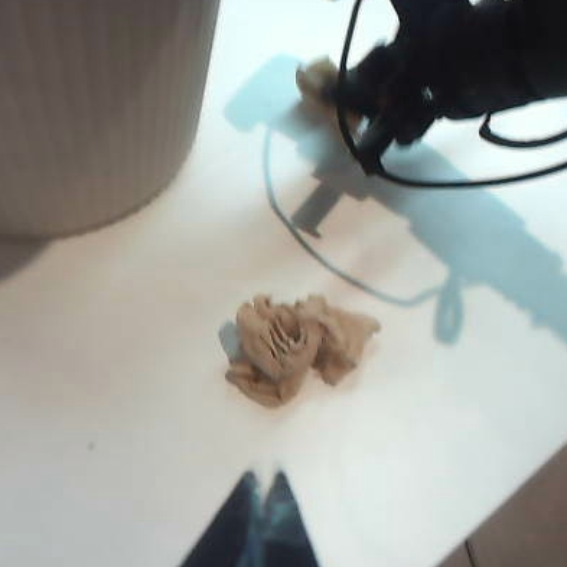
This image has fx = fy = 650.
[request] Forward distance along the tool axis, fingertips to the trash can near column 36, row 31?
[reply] 166 mm.
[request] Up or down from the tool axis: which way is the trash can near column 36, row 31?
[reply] Up.
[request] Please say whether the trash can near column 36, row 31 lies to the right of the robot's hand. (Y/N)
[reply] N.
